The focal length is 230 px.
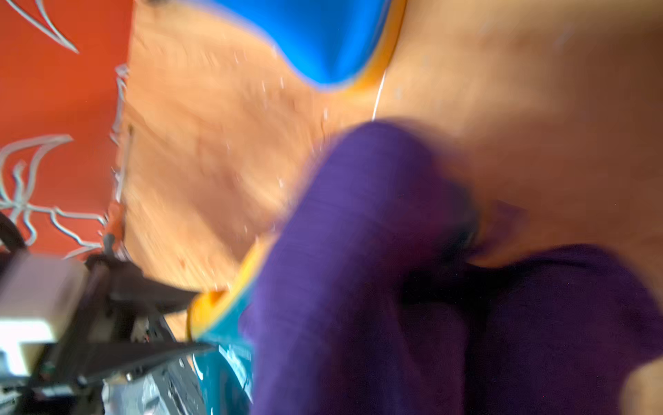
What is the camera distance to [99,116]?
512 mm

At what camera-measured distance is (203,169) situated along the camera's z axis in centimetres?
32.9

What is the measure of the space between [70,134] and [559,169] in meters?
0.78

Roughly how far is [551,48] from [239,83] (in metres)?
0.28

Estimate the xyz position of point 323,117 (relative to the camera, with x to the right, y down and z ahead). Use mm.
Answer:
(-3, -74, 210)

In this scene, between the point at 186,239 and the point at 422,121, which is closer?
the point at 422,121

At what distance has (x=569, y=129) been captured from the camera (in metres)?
0.12

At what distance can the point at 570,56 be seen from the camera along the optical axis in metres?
0.12

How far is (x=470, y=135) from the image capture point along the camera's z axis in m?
0.15

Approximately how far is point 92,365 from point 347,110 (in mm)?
241

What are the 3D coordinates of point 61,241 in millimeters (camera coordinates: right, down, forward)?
(-644, 81, 562)

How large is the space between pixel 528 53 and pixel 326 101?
138mm

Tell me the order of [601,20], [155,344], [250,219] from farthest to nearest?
[250,219] > [155,344] > [601,20]

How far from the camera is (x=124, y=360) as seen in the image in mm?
154

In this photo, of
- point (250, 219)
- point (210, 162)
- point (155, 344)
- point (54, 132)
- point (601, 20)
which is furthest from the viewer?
point (54, 132)

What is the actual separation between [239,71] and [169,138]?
203 mm

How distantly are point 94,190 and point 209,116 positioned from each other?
0.48 metres

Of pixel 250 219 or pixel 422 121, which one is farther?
pixel 250 219

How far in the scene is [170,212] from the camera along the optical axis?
0.39 meters

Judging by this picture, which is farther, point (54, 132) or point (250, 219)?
point (54, 132)

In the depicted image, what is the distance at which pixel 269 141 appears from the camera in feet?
0.83

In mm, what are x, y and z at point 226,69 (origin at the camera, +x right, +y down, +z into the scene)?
(-127, -160, 294)

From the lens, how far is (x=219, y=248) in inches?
12.10
